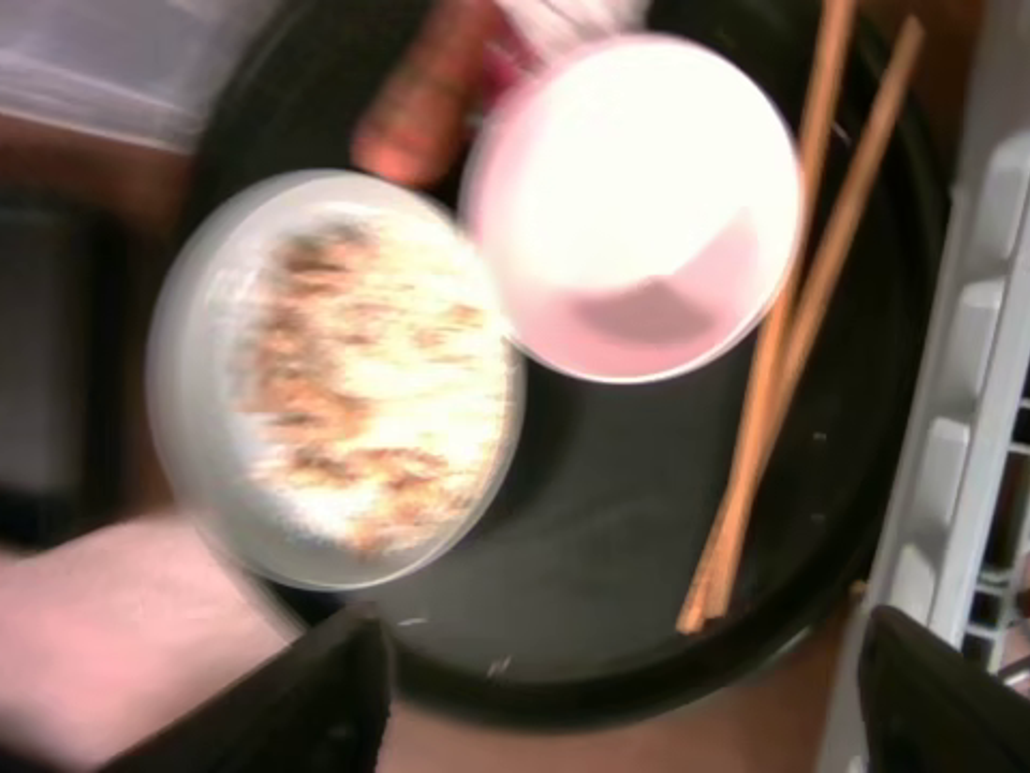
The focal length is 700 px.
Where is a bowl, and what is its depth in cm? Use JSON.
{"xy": [631, 183], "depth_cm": 29.2}
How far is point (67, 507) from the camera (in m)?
0.393
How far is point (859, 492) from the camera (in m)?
0.272
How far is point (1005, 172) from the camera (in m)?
0.202
